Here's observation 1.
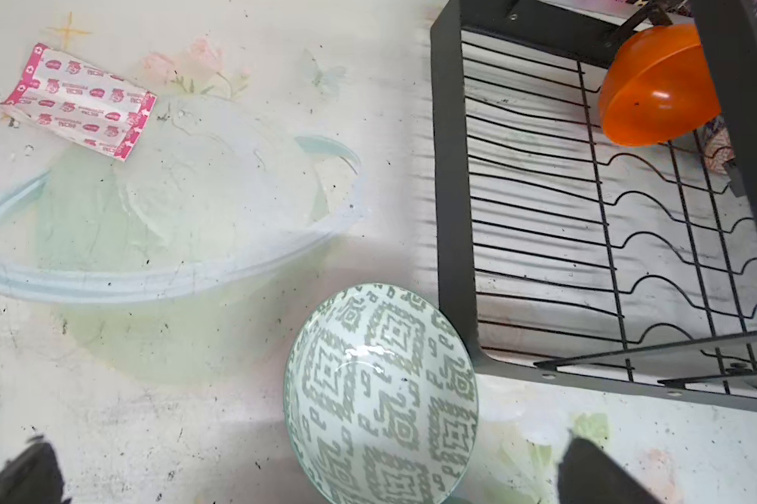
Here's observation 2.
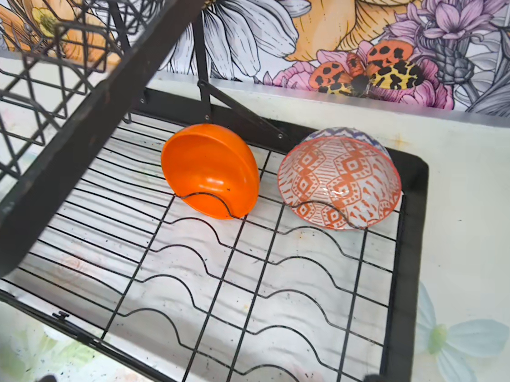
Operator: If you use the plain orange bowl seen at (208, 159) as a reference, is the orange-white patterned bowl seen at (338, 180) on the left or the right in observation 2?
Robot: Right.
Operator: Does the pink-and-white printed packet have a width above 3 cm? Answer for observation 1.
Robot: Yes.
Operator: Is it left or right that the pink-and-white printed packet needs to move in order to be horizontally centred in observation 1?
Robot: Right.
